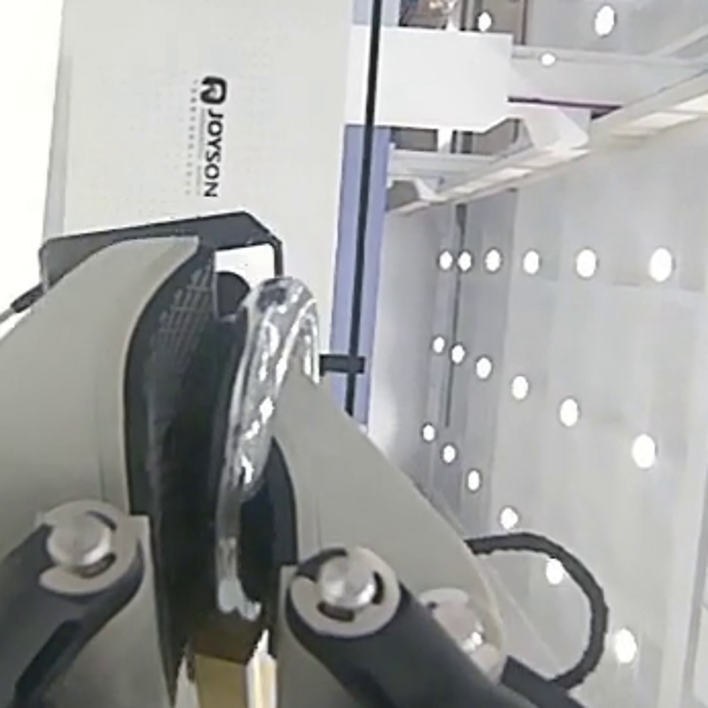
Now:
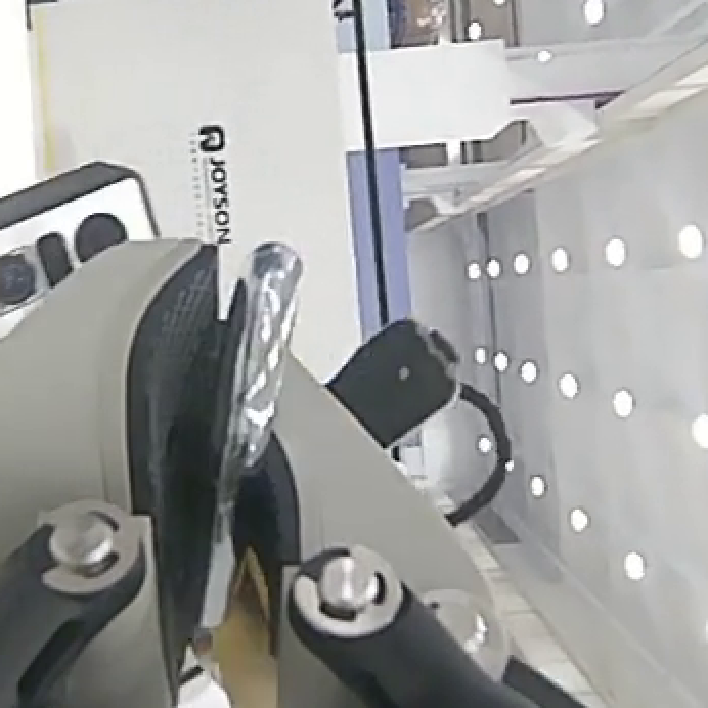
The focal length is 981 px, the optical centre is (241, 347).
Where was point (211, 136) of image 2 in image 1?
[214, 87]
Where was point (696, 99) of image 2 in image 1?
[690, 125]
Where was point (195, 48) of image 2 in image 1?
out of view
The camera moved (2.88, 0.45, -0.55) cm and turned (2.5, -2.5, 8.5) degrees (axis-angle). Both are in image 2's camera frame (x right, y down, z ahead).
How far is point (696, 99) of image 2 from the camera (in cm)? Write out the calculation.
Match in image 1: (690, 125)
Lens distortion: small
With the camera's turn undone = (690, 125) rotated by (-2.5, 2.5, -8.5) degrees = (702, 98)
Disparity in x = 702 - 696 = 6 px, too small to triangulate
Depth by eye: about 567.8 cm
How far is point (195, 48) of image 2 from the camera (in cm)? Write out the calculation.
Match in image 1: out of view, so can't triangulate
Depth by eye: about 359.7 cm
